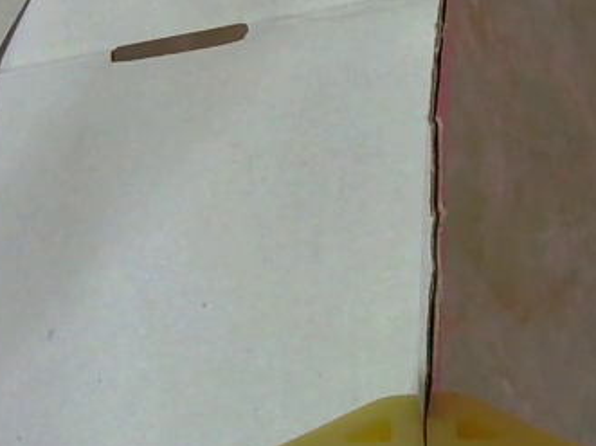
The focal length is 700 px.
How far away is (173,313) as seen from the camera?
0.516 ft

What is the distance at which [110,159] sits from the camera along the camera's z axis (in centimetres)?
17.4

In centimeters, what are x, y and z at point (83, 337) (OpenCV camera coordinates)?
(-4.7, 2.5, 17.0)

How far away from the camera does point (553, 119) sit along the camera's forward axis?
399 mm

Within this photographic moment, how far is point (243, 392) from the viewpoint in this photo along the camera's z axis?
14.3 centimetres

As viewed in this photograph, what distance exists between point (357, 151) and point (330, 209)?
0.012 m

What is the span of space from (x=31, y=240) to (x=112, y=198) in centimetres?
2.5

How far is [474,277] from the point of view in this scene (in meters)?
0.336

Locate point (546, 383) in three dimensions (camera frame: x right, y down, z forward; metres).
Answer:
(0.137, 0.089, 0.381)

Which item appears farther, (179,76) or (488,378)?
(488,378)

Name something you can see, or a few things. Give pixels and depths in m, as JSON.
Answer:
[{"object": "grey-white panel", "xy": [191, 229], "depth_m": 0.158}]

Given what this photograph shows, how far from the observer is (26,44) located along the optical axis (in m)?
0.188

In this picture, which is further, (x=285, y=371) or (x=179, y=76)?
(x=179, y=76)

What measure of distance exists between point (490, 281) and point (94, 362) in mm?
227

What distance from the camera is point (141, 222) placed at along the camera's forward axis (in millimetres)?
167

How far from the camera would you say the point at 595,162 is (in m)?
0.437

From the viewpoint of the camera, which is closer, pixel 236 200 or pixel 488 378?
pixel 236 200

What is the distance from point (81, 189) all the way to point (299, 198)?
62 millimetres
